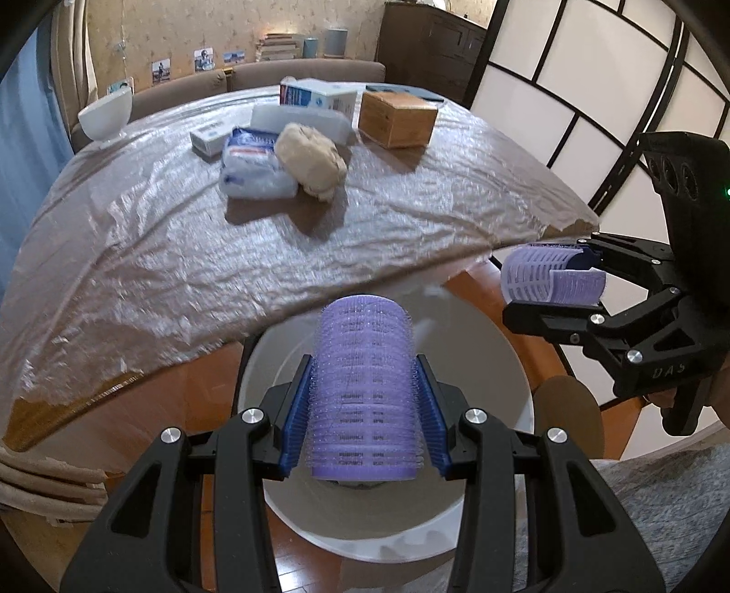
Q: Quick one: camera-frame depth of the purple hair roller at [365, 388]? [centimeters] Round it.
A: 9 centimeters
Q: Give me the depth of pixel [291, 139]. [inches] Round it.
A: 6 inches
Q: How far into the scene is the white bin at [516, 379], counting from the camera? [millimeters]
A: 253 millimeters
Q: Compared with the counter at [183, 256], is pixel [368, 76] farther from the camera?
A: yes
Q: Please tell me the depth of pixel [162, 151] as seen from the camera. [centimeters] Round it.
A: 21 centimeters
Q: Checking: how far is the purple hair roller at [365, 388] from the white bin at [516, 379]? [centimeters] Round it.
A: 23 centimeters
